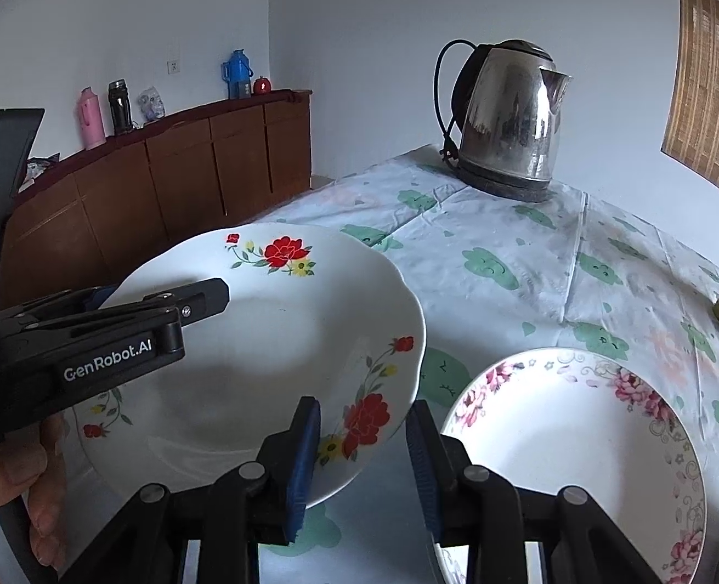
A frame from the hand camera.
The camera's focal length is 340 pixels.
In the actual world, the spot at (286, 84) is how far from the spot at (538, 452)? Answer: 261.5 centimeters
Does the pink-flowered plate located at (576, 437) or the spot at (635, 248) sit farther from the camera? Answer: The spot at (635, 248)
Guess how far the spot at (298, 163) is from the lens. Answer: 227.0 centimeters
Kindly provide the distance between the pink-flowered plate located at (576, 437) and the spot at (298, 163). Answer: 240.9 centimeters
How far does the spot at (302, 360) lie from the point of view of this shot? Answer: 16.4 centimeters
